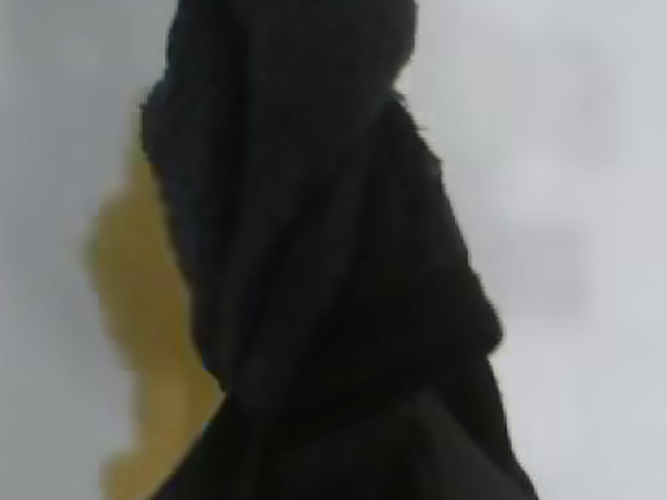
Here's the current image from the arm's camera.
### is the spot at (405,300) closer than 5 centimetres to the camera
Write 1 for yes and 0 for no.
0

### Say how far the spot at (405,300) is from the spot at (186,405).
Approximately 12.4 centimetres.

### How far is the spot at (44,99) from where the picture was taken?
Approximately 21.4 centimetres.

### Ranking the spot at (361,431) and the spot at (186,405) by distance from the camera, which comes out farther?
The spot at (186,405).

